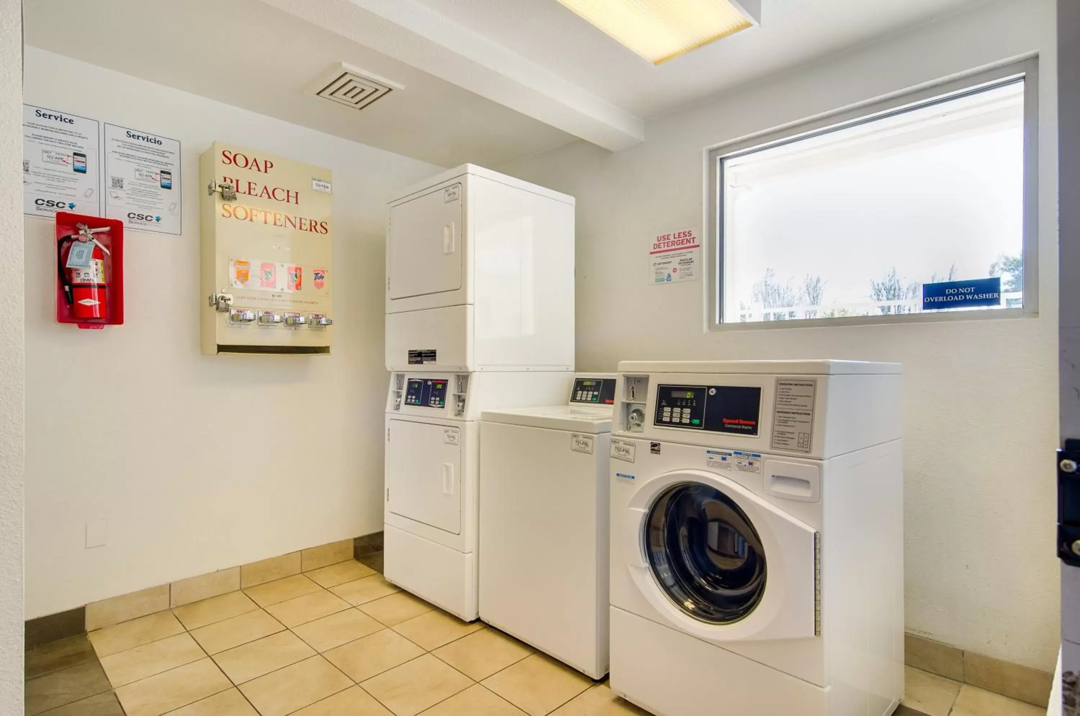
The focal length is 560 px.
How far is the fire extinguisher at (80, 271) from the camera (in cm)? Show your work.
Opposite edges: (83, 224), (81, 320)
True size ≈ 38.1 cm
Size in the image = √((83 − 81)² + (320 − 224)²) = 96 px
Distance = focal length × true size / size in the image = 560 × 38.1 / 96 = 222.2 cm
